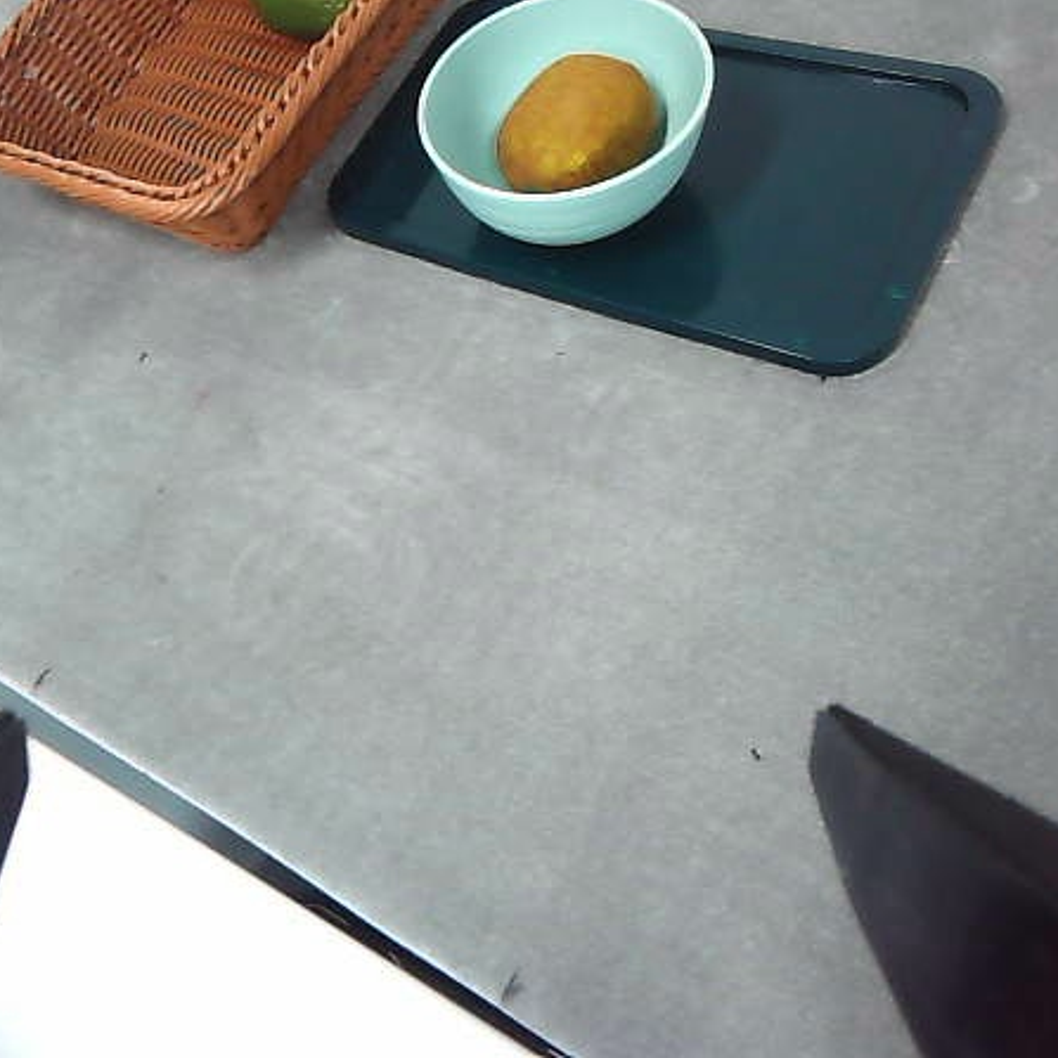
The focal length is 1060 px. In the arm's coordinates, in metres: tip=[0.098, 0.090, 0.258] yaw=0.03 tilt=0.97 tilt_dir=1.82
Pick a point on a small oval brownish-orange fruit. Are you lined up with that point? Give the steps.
Small oval brownish-orange fruit: pixel (581, 119)
Going straight down, the gripper lands at: (659, 1008)
Offset right in the picture ≈ 0.011 m (measured in the arm's xy plane; from this camera angle, the point appears left of the landing spot)
Offset up in the picture ≈ 0.322 m
Picture right, in the arm's axes = (cos(yaw), sin(yaw)) = (cos(0.03), sin(0.03)) = (1.000, 0.030)
Picture up, in the arm's axes = (-sin(yaw), cos(yaw)) = (-0.030, 1.000)
Move = offset right × picture right + offset up × picture up = 0.011 × (1.000, 0.030) + 0.322 × (-0.030, 1.000) = (0.001, 0.322) m
Target = tip + move = (0.098, 0.090) + (0.001, 0.322) = (0.099, 0.412) m
Distance to move = √(0.001² + 0.322²) = 0.322 m
Lined up (within 0.02 m)? 0.322 ≥ 0.02, so no
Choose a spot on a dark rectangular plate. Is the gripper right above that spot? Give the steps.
Dark rectangular plate: pixel (824, 204)
Going straight down, the gripper lands at: (659, 1008)
Offset right in the picture ≈ 0.101 m
Offset up in the picture ≈ 0.297 m
Picture right, in the arm's axes = (cos(yaw), sin(yaw)) = (cos(0.03), sin(0.03)) = (1.000, 0.030)
Picture up, in the arm's axes = (-sin(yaw), cos(yaw)) = (-0.030, 1.000)
Move = offset right × picture right + offset up × picture up = 0.101 × (1.000, 0.030) + 0.297 × (-0.030, 1.000) = (0.092, 0.300) m
Target = tip + move = (0.098, 0.090) + (0.092, 0.300) = (0.190, 0.390) m
Distance to move = √(0.092² + 0.300²) = 0.314 m
Lined up (within 0.02 m)? 0.314 ≥ 0.02, so no
